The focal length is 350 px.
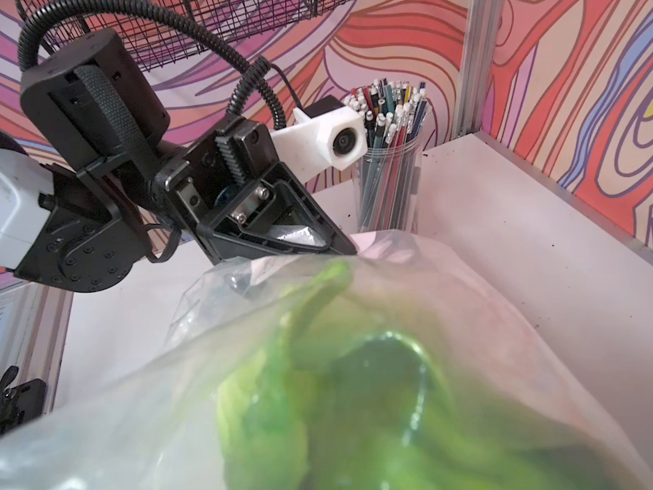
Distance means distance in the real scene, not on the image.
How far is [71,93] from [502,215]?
0.494m

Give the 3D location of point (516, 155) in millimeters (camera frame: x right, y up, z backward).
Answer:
(319, 140, -598)

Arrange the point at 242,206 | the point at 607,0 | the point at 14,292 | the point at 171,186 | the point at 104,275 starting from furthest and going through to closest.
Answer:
the point at 14,292
the point at 607,0
the point at 104,275
the point at 242,206
the point at 171,186

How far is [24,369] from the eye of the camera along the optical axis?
425 millimetres

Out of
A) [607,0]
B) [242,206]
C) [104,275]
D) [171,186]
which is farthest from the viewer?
[607,0]

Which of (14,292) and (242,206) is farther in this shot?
(14,292)

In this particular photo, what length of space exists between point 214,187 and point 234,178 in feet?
0.053

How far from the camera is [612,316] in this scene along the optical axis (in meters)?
0.380

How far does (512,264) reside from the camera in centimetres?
43.9

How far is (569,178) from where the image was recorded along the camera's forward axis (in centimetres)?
52.5

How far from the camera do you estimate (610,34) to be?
1.388 ft

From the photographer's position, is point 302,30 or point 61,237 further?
point 302,30

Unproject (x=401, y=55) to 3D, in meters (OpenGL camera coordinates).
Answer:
(0.118, 0.279, -0.561)

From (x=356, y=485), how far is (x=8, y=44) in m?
0.529

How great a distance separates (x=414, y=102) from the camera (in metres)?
0.366

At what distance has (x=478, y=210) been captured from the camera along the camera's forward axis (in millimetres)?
508

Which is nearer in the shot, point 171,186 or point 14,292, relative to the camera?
point 171,186

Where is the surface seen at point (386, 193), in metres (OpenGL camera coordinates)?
(0.072, 0.058, -0.428)

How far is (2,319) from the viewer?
1.591 feet

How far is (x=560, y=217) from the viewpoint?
0.479 metres

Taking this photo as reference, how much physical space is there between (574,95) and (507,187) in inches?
5.31

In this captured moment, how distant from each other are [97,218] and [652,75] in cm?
56.4

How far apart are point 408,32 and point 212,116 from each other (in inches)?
12.66
